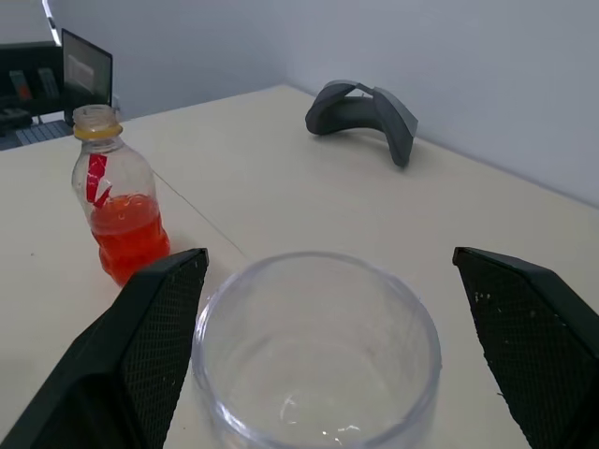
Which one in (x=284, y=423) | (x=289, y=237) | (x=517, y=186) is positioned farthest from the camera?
(x=517, y=186)

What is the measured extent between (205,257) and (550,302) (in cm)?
8.0

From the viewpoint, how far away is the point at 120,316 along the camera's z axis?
0.064 m

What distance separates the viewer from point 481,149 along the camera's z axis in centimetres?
55.8

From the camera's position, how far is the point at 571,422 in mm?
62

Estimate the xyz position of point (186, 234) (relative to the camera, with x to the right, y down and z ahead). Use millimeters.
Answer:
(-116, 9, 392)

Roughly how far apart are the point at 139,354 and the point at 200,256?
3.9cm

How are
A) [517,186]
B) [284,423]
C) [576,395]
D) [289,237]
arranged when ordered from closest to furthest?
[576,395], [284,423], [289,237], [517,186]

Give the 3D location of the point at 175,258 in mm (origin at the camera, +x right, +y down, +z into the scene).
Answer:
(-29, 8, 90)

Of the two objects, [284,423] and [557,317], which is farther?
[284,423]

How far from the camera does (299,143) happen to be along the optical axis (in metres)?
0.582

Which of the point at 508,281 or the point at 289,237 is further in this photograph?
the point at 289,237

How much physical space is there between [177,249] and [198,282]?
0.957 feet

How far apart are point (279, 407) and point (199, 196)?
0.911 ft

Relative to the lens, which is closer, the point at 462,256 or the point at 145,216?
the point at 462,256

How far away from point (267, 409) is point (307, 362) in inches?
1.79

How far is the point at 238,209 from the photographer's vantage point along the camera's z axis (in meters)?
0.434

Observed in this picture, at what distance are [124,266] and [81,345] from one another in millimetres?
264

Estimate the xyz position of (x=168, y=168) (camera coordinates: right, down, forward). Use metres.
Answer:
(-0.172, -0.078, 0.499)

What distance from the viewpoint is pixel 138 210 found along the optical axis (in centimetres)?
28.3

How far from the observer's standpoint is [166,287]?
73 mm

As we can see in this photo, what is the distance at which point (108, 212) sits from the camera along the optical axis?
0.881 feet

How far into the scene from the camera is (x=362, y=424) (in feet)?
0.788
